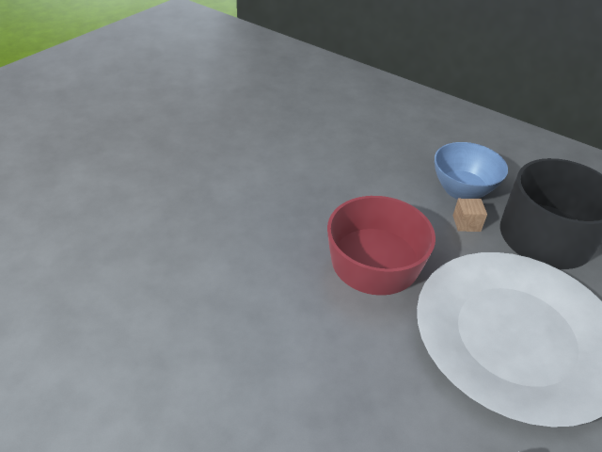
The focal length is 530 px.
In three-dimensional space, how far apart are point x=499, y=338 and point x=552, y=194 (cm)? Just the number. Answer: 25.6
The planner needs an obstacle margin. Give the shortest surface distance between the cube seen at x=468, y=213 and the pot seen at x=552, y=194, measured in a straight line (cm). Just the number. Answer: 2.5
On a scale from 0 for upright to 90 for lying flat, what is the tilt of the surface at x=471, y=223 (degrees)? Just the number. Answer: 0
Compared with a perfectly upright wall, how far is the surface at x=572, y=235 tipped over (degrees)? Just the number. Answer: 1
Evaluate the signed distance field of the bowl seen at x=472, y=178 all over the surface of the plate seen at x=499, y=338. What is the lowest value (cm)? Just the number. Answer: 9.5
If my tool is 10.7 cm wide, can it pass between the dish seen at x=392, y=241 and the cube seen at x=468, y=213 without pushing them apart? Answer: no
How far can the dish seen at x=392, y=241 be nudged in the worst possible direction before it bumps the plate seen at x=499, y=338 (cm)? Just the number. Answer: 1.2
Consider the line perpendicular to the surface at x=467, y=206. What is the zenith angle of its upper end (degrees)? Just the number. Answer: 0
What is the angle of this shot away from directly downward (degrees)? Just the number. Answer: 46
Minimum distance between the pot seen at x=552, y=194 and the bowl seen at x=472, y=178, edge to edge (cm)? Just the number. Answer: 1.9
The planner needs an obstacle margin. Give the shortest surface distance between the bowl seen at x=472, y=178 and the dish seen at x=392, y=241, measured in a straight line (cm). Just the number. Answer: 9.0
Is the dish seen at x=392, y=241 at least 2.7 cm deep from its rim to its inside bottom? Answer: yes
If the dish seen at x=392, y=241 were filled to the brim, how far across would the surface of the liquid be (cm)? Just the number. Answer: 12.0
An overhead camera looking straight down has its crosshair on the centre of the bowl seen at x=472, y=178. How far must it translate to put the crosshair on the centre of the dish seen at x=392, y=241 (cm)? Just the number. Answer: 20.4
